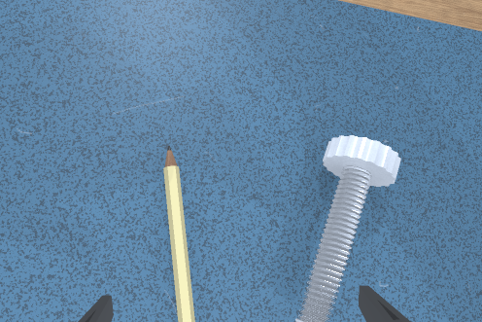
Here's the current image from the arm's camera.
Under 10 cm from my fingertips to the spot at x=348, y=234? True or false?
True.
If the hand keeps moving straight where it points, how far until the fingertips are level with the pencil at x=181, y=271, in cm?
2.7 cm.
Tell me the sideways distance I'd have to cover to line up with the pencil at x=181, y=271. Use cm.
2.6 cm left.
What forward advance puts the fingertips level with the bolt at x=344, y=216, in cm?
3.6 cm.
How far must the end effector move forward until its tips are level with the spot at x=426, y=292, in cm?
4.7 cm.
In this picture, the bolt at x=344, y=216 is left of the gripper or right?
Right.
